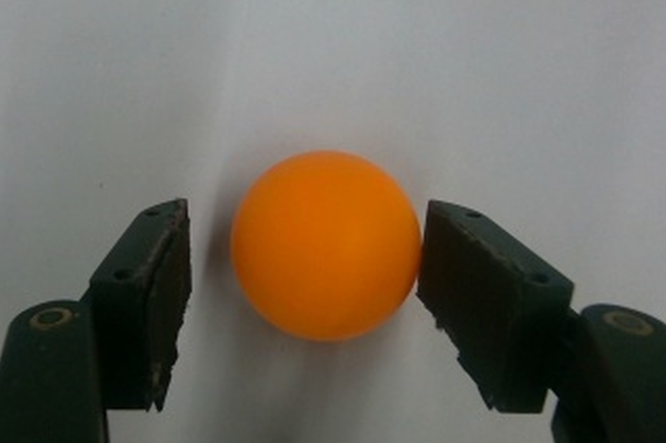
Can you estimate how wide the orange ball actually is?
4.0 centimetres
